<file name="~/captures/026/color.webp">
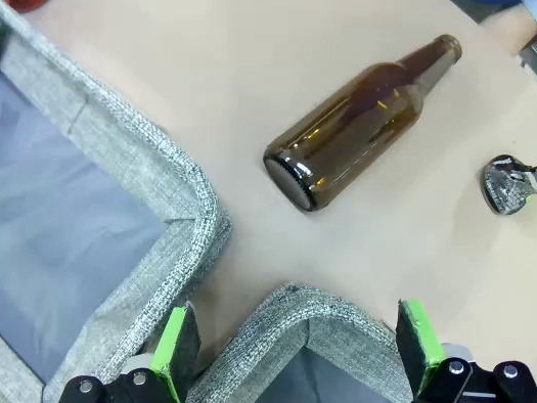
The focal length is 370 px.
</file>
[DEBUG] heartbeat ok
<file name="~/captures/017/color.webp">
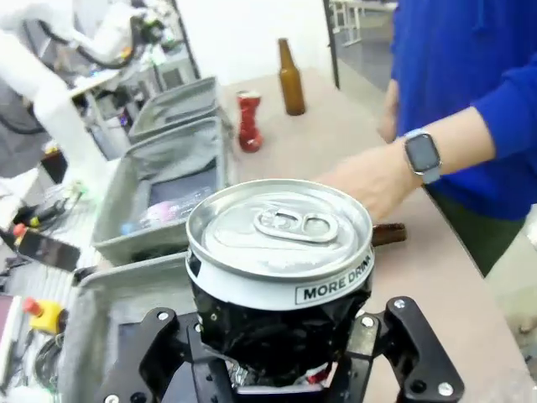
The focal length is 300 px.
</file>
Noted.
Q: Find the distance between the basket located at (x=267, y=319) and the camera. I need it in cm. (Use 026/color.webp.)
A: approx. 17.1cm
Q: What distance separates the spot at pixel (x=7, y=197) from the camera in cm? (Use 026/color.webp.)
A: approx. 24.1cm
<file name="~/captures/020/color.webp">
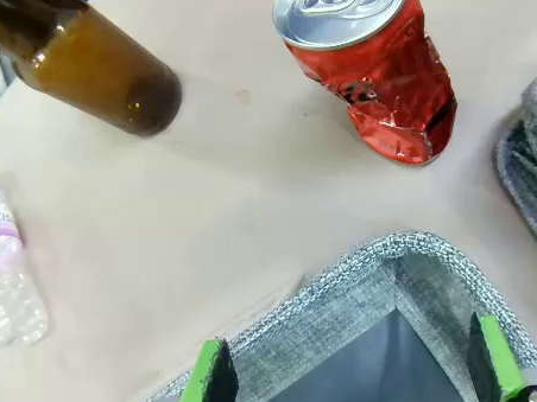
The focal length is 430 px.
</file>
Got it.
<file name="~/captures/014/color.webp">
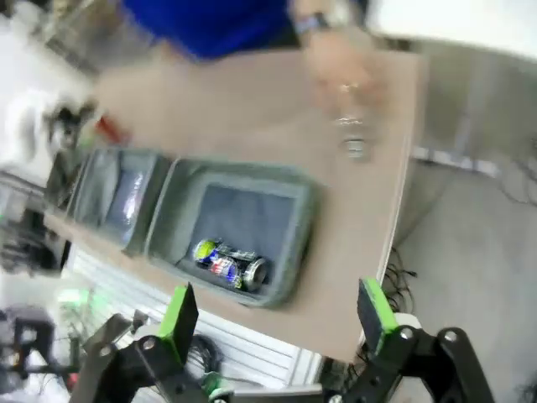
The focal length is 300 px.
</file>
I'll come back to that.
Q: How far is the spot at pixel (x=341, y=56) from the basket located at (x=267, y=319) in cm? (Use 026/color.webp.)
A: approx. 22.5cm
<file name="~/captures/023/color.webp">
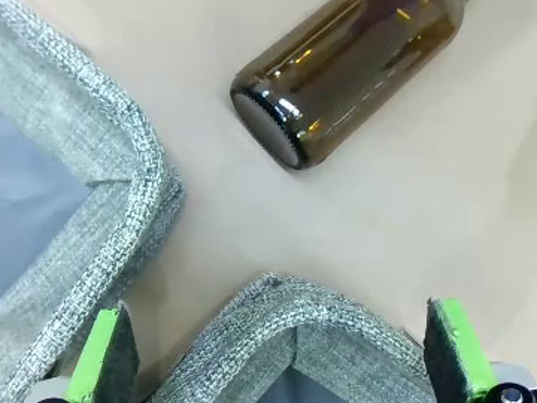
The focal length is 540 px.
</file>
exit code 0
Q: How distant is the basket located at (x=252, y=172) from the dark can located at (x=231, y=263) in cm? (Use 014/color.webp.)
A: approx. 16.9cm
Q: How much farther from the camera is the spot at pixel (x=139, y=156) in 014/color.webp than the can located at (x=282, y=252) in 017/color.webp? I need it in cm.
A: 60.8cm
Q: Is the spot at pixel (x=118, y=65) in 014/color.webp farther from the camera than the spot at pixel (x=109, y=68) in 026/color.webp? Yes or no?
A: yes
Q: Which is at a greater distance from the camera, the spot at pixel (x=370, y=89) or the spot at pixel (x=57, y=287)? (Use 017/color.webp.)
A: the spot at pixel (x=370, y=89)
